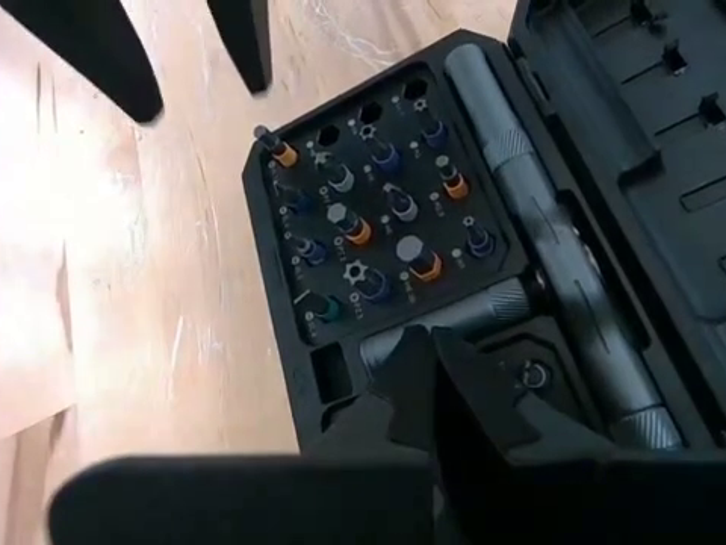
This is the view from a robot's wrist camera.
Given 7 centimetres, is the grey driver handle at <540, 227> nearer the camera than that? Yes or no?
No
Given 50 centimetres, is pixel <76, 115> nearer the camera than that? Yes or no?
Yes
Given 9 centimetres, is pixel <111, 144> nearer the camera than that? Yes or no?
No
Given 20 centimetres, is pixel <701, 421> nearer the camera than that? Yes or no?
Yes
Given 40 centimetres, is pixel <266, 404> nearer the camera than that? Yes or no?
Yes
